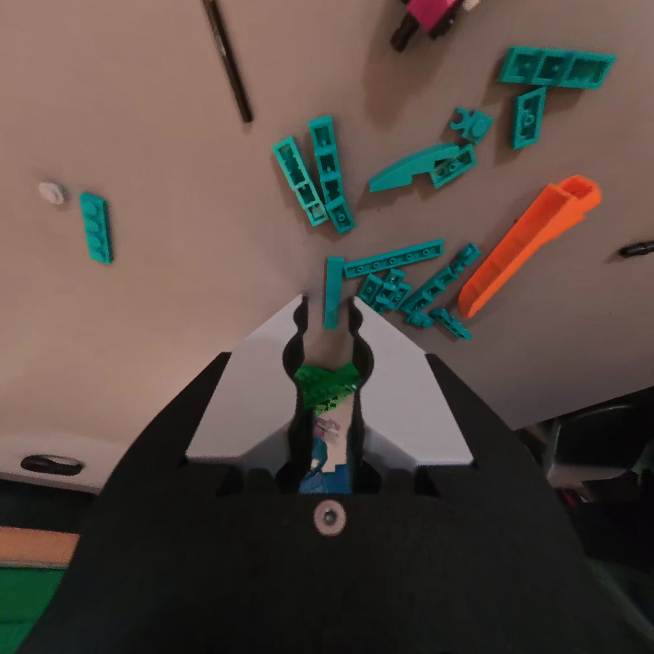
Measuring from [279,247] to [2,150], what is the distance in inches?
4.16

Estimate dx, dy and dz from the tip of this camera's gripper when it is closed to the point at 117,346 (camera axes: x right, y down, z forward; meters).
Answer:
(-0.137, 0.028, 0.027)

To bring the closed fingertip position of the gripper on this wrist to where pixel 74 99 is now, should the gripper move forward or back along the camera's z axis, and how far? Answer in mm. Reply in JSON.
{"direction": "back", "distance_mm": 60}

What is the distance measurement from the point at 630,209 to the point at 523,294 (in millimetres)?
53

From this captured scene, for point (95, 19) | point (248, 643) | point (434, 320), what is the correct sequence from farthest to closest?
point (434, 320) → point (95, 19) → point (248, 643)

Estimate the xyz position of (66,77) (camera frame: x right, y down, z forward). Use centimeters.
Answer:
(-8.4, -8.1, 8.9)

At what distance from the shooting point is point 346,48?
0.280 feet

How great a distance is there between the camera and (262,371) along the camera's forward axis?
87 mm

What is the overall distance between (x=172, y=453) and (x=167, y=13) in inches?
4.79

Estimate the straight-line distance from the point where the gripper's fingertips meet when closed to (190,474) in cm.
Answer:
10.8

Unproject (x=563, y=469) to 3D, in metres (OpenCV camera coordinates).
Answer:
(0.290, 0.174, 0.337)

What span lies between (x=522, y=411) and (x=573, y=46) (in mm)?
251

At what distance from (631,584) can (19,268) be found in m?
0.554

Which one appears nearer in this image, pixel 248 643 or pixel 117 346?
pixel 248 643

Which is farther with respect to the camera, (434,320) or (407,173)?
(434,320)

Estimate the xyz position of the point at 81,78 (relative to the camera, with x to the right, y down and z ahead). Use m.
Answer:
(-0.080, -0.080, 0.089)

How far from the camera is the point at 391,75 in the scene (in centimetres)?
9.0

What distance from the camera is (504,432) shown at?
6.9cm

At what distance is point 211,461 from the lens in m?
0.063

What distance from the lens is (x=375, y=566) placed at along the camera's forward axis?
0.044 meters

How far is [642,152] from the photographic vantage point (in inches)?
4.17

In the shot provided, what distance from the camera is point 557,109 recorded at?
96mm

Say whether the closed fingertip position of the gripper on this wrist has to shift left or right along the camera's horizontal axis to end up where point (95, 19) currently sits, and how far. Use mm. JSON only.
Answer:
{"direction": "left", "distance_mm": 68}

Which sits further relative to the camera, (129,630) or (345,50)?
(345,50)

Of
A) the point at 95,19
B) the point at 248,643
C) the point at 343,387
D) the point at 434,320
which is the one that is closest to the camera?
the point at 248,643

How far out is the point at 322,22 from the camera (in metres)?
0.081

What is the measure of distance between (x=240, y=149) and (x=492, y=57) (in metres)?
0.089
